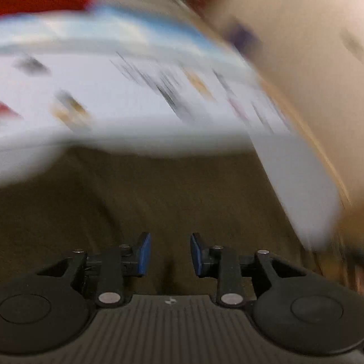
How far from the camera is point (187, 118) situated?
425 millimetres

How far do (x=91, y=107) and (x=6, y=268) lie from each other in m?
0.28

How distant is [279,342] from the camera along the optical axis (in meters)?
0.04

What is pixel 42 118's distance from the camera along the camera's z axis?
0.830 feet

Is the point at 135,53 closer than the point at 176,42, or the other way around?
the point at 135,53

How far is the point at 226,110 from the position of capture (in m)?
0.55

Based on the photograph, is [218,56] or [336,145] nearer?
[218,56]

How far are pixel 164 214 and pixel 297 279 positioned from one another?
0.21m

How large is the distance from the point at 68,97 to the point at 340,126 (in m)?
1.39

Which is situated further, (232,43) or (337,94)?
(232,43)

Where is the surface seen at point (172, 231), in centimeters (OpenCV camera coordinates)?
(-1.2, 6.2, 25.4)

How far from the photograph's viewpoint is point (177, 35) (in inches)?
33.42

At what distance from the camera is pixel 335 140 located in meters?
1.03

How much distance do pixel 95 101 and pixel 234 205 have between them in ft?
0.98

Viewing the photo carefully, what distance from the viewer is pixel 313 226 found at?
453mm

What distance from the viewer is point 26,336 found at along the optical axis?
0.103 ft

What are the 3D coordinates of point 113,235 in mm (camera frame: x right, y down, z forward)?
(-75, 58, 215)
